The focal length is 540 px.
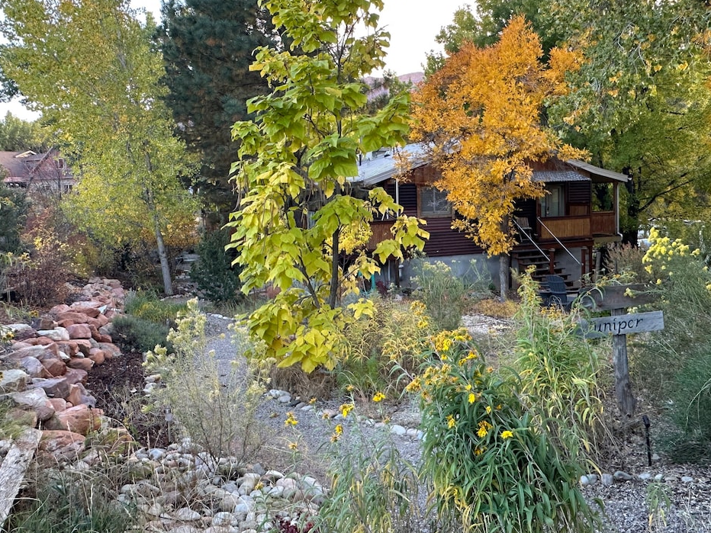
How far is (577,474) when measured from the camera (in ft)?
6.96

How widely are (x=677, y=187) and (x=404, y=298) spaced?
12.9 m

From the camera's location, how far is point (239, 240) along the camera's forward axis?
4112mm

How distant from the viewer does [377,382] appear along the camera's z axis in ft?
18.5

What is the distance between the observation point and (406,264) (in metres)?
15.7

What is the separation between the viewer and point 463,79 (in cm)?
1289

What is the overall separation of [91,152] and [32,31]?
4.50 m

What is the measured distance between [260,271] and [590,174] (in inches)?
608

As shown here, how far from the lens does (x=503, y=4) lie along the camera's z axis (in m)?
18.5

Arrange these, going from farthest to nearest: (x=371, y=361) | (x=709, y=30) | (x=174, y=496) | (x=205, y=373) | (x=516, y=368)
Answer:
(x=709, y=30)
(x=371, y=361)
(x=205, y=373)
(x=516, y=368)
(x=174, y=496)

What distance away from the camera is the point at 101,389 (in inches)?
211

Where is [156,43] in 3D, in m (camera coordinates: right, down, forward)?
(-6.44, -7.23, 17.21)

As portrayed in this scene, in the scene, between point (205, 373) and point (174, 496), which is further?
point (205, 373)

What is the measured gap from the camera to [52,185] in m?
23.3

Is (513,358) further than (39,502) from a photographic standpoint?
Yes

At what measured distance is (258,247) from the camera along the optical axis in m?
3.66

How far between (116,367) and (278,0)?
14.4 ft

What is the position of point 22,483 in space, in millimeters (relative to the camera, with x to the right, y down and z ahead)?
(-1629, 1056, 2734)

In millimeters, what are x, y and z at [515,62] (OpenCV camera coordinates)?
(3713, -4752, 12261)

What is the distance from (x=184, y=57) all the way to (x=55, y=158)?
42.1 feet

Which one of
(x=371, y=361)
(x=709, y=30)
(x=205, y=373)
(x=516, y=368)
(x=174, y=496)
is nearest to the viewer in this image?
(x=174, y=496)

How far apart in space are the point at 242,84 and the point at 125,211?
432 centimetres

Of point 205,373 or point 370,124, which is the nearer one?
point 370,124
